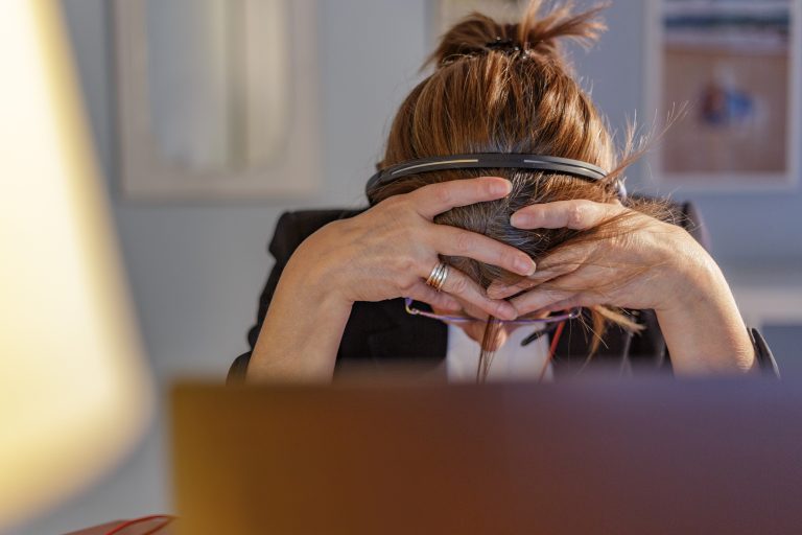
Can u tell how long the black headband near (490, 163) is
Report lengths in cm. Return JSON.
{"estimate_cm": 15.5}
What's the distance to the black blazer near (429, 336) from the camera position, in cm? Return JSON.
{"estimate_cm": 94.7}
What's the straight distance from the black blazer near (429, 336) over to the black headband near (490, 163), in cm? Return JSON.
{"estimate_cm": 23.2}
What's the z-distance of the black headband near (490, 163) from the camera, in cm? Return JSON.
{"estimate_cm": 74.8}
